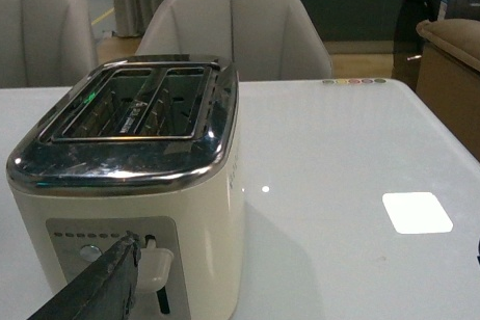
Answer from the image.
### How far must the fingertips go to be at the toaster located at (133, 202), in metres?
0.175 metres away.

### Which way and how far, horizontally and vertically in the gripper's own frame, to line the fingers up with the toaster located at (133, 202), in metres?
It's 0.085 metres left and 0.087 metres down.

